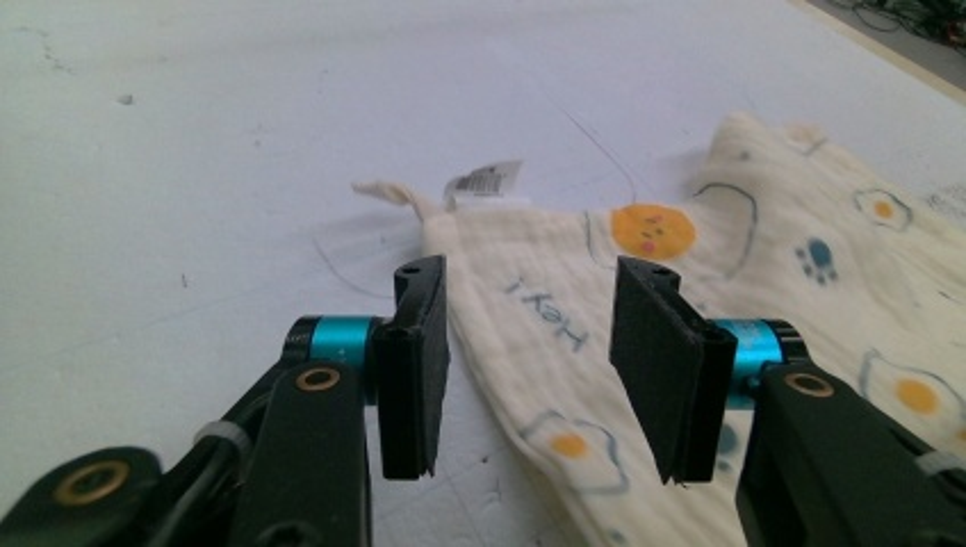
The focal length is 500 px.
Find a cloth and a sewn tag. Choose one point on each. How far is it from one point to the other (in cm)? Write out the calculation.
Cloth: pixel (800, 245), depth ≈ 20.7 cm
Sewn tag: pixel (484, 188), depth ≈ 21.0 cm
Difference in the image plane ≈ 13.6 cm
Depth difference = 21.0 − 20.7 = 0.3 cm
Total distance = √(difference in the image plane² + depth difference²) = √(13.6² + 0.3²) = 13.6 cm
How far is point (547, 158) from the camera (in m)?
0.234
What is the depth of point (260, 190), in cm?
18.8
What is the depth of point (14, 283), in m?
0.147
